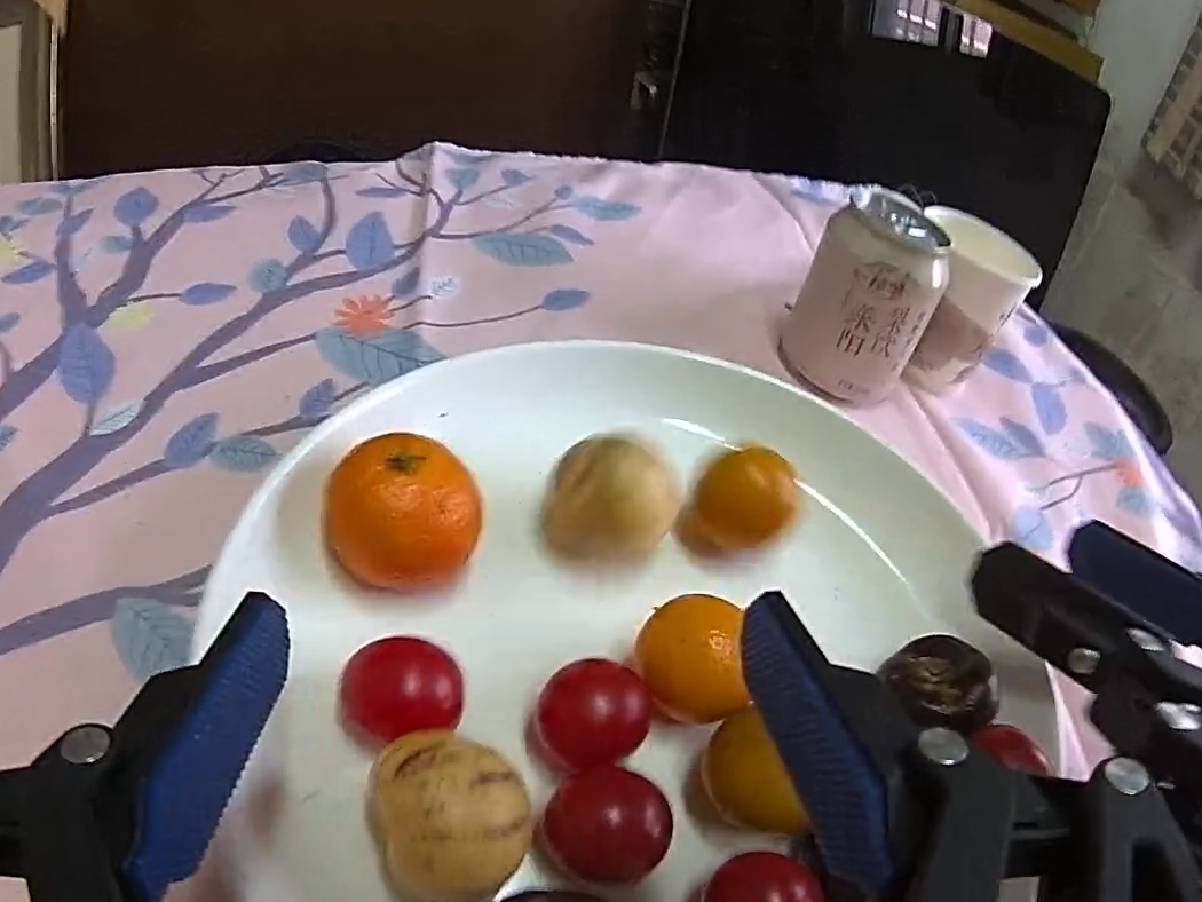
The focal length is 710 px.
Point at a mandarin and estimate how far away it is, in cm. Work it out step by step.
Pixel: (404, 511)
Edge pixels: (402, 433), (402, 593)
Size in the image = 593 − 433 = 160 px
Actual size ≈ 4.6 cm
Distance from the camera = focal length × actual size / size in the image = 710 × 4.6 / 160 = 20.4 cm
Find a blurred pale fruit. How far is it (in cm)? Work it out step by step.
Pixel: (610, 511)
Edge pixels: (544, 498), (679, 498)
Size in the image = 679 − 544 = 135 px
Actual size ≈ 4.2 cm
Distance from the camera = focal length × actual size / size in the image = 710 × 4.2 / 135 = 22.1 cm
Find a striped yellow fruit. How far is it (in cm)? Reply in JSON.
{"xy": [450, 820], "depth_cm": 12.8}
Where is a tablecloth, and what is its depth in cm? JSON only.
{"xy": [9, 379], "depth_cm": 24.5}
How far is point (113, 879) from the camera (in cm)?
5.1
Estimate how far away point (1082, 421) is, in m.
0.32
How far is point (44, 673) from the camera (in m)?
0.17
